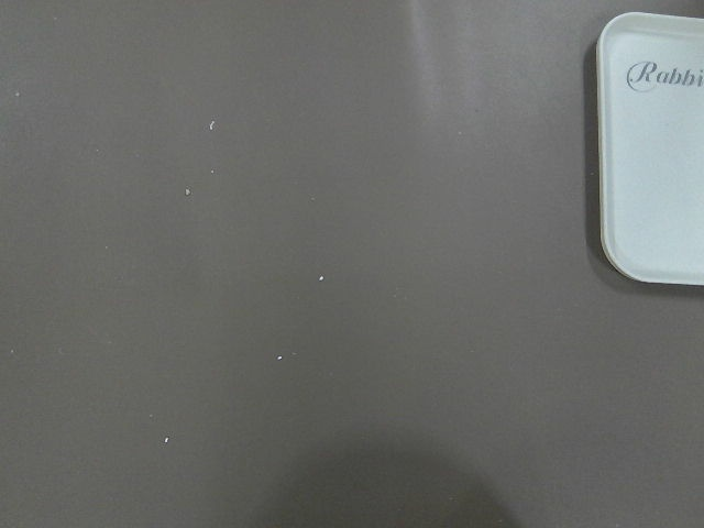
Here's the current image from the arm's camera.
### Could you estimate how far point (231, 272) is from the camera? A rough figure will do.
370 millimeters

### Please tell me the depth of point (64, 251) as seen from the camera. A rough figure will do.
363 millimeters

### Camera-to-point (464, 46) range? A rough figure will do.
410 millimeters

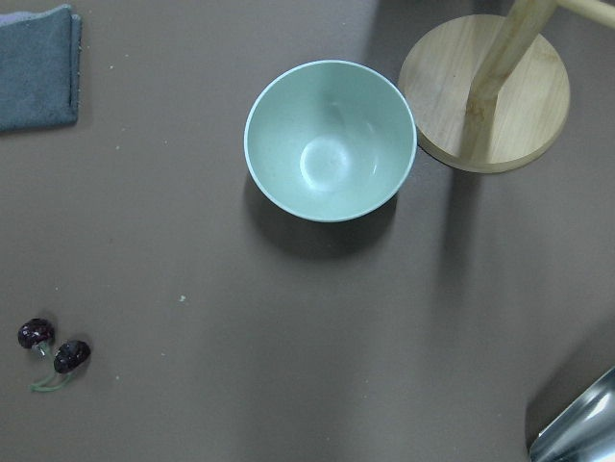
### Could you estimate how far point (579, 64) is from the camera? A rough figure will do.
401 millimeters

### Please tell me the depth of point (532, 157) as seen from the camera. A rough figure will do.
380 millimeters

### Camera-to-point (562, 418) range? A rough figure will do.
326 millimeters

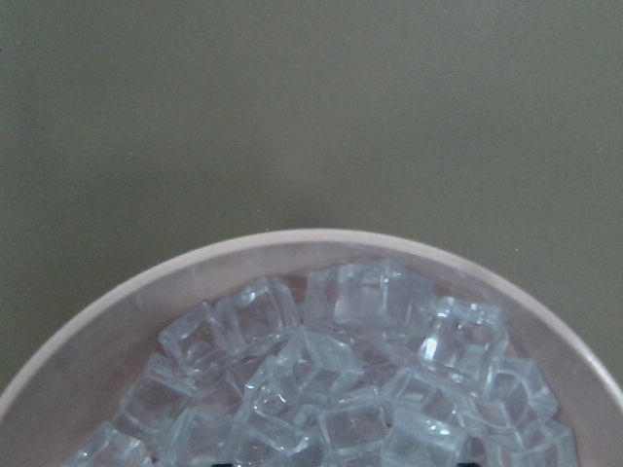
### Could you estimate how far point (336, 191) is from the camera? A rough figure will do.
218 millimeters

### Please tell me the depth of point (570, 447) as seen from the camera. A rough figure will do.
149 millimeters

### Camera-to-point (277, 64) range? A rough figure will do.
218 millimeters

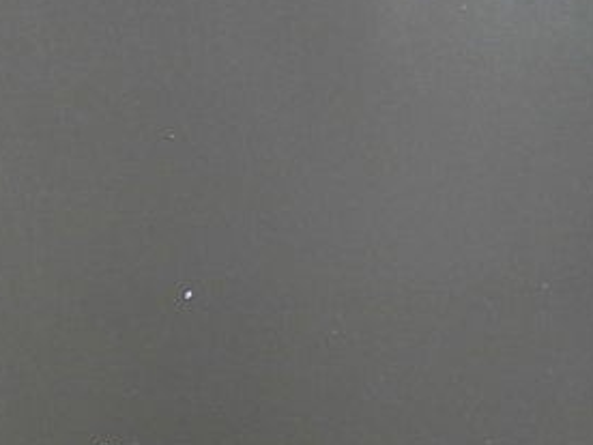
### Could you estimate how far point (250, 317) is from the camera? A rough figure will do.
365 millimeters

### Please tell me the depth of point (239, 158) as seen from the camera. A rough figure will do.
378 millimeters

### Camera-to-point (480, 276) range? A rough figure will do.
382 millimeters

